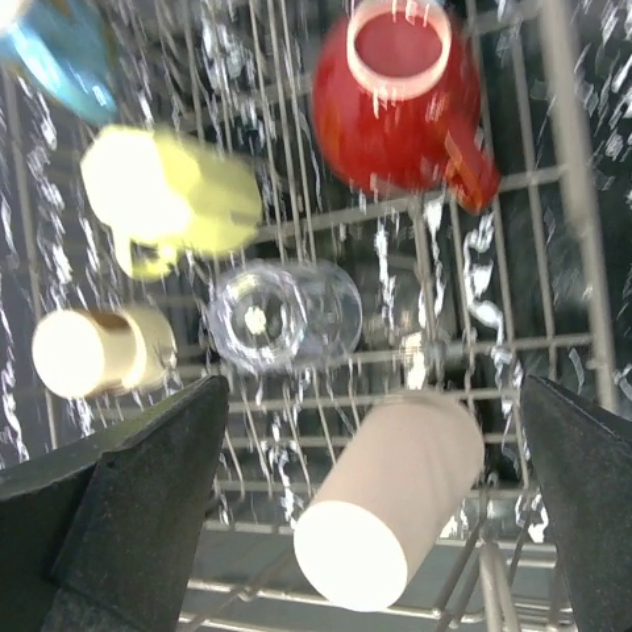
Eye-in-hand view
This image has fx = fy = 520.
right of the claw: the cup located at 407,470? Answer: yes
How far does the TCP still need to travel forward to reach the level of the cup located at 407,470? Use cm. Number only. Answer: 3.4
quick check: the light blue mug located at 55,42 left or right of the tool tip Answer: left
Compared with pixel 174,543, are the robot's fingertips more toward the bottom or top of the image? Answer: top
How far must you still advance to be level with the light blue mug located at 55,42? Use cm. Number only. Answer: 30.4
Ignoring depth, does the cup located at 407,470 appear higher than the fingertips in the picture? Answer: no
